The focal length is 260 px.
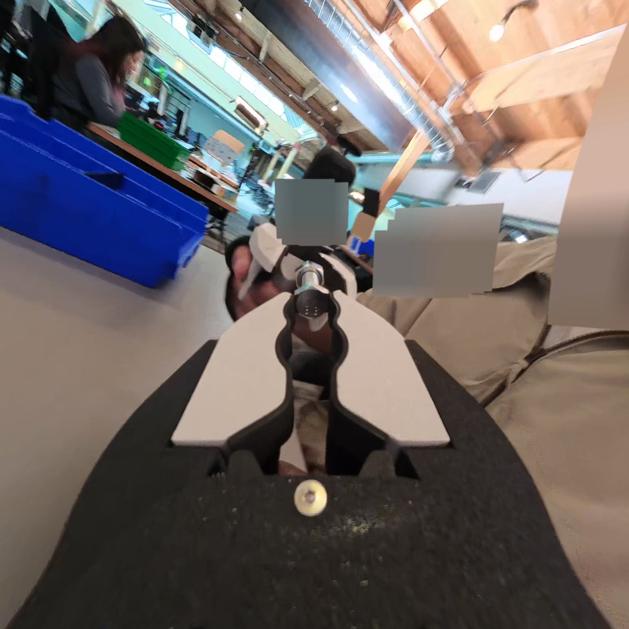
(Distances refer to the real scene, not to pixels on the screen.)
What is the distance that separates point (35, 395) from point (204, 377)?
7.65 inches

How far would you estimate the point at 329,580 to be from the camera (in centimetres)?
4.0

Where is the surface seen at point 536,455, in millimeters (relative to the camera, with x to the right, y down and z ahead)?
(200, 128, 238)

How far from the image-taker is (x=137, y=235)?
0.322 meters

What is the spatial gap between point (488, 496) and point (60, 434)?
238mm

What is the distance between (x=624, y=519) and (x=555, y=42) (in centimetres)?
402.6

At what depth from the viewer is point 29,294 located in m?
0.249

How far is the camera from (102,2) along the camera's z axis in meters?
4.902

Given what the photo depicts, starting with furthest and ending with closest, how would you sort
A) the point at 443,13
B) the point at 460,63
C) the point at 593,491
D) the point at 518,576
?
the point at 460,63 > the point at 443,13 > the point at 593,491 > the point at 518,576

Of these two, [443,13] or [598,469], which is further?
[443,13]

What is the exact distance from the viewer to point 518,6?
230.7 centimetres

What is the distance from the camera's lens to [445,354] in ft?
1.142

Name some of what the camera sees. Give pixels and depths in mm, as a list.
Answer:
- silver nut (310, 270): 150 mm
- blue bin (102, 218): 307 mm

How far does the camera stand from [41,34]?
4.500 ft

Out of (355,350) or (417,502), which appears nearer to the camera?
(417,502)

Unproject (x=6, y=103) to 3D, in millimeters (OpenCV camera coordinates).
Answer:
(-425, -291, 364)

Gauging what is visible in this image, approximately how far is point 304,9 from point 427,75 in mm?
1665

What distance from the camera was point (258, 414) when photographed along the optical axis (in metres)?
0.068
